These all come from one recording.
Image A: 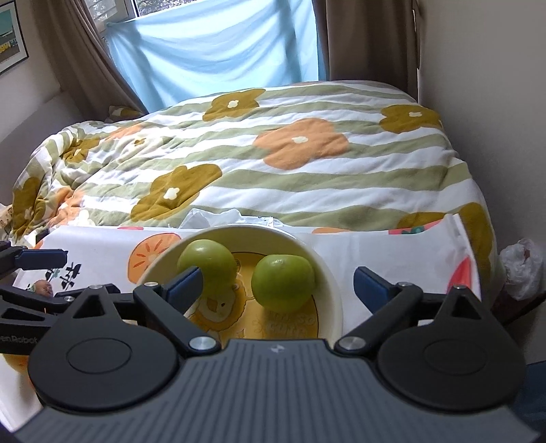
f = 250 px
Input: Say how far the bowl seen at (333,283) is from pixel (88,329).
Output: 18.1 cm
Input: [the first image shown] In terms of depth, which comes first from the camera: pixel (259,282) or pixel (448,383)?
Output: pixel (448,383)
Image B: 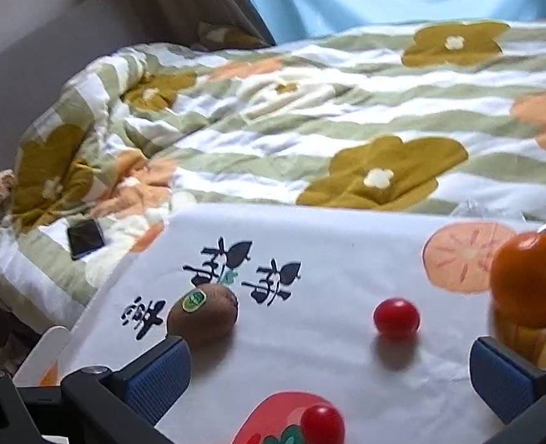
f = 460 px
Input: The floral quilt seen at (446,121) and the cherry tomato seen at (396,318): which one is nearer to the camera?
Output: the cherry tomato
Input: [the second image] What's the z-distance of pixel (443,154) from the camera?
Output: 77.1 cm
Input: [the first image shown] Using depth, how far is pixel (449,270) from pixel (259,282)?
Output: 18.2 cm
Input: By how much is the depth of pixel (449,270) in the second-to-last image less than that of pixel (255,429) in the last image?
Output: 11.1 cm
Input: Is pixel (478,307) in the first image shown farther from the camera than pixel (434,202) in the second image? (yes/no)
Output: no
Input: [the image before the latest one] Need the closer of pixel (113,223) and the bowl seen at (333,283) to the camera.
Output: the bowl seen at (333,283)
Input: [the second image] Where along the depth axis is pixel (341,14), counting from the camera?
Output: 160.7 cm
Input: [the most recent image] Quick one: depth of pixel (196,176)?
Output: 104.3 cm
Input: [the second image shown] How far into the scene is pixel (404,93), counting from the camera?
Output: 99.9 cm
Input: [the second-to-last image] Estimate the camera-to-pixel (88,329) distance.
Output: 5.1 cm
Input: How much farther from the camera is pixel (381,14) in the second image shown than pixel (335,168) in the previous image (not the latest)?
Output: 89.3 cm
